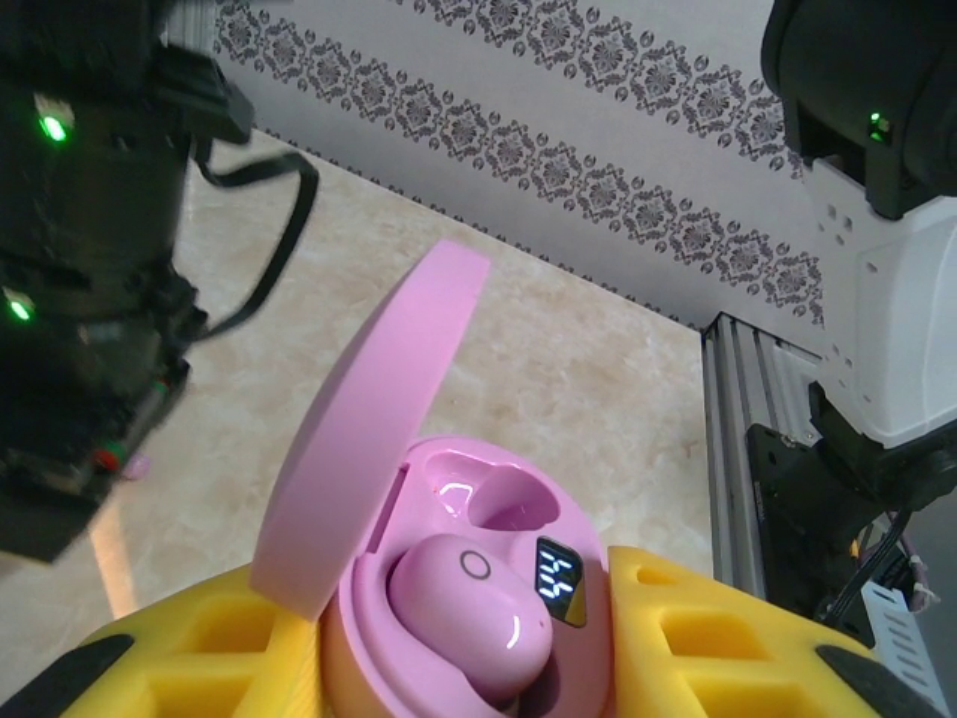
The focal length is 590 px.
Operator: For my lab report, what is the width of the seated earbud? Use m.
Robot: 0.013 metres
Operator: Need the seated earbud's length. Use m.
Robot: 0.021 metres
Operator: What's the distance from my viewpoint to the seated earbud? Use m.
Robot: 0.067 metres
